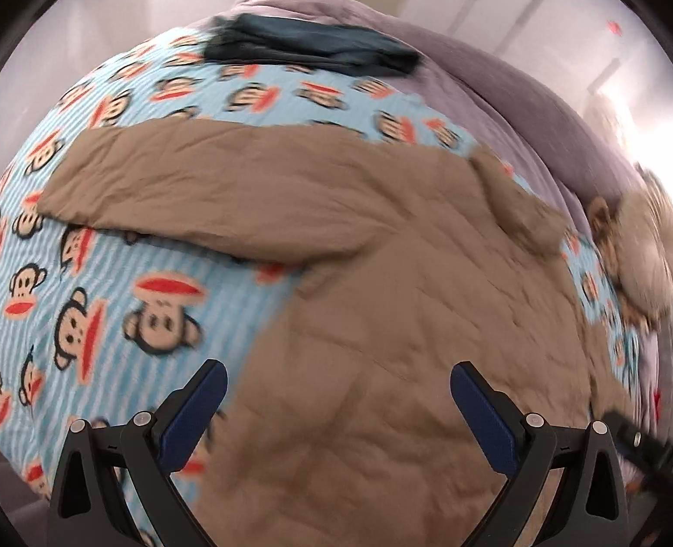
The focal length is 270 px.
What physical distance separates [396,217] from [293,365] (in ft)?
0.516

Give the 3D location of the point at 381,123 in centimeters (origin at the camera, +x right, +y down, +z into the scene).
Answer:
(6.3, -21.2, 33.0)

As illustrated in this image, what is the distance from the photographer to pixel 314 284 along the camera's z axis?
208mm

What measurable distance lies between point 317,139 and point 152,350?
24.5 cm

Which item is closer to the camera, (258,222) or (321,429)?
(321,429)

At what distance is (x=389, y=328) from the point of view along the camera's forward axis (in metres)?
0.204

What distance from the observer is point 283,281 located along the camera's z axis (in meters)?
0.219

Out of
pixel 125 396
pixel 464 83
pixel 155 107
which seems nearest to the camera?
pixel 125 396

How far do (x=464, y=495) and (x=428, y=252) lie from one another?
0.772 ft

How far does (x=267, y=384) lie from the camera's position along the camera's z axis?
6.24 inches

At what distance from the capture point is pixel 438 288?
0.228m

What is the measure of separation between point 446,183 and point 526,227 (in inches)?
6.41

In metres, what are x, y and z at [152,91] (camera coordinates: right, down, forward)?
(-0.264, -0.267, 0.248)

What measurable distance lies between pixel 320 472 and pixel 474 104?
733 millimetres

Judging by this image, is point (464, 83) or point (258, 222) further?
point (464, 83)

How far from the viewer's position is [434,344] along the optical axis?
8.24 inches

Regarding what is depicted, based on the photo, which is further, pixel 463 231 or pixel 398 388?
pixel 463 231

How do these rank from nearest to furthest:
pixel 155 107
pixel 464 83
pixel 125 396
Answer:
pixel 125 396
pixel 155 107
pixel 464 83

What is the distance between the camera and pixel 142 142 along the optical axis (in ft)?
0.667

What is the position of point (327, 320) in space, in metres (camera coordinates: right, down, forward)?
(-0.007, 0.035, 0.195)

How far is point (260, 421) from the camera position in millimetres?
148

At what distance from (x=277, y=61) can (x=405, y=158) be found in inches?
11.74

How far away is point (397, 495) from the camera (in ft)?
0.494
